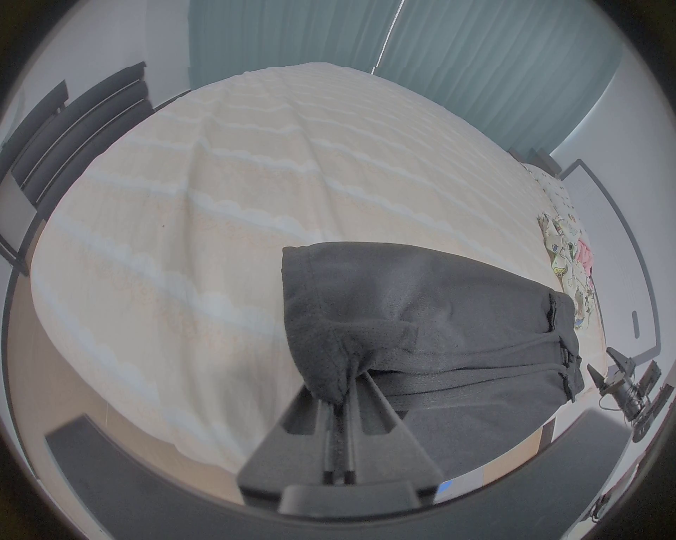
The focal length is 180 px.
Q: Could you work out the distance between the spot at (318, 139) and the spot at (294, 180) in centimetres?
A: approx. 9.9 centimetres
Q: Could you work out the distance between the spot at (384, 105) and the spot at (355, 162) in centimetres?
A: approx. 35.8 centimetres
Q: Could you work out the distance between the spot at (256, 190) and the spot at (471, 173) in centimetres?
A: approx. 42.8 centimetres
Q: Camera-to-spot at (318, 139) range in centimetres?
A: approx. 21.1 centimetres
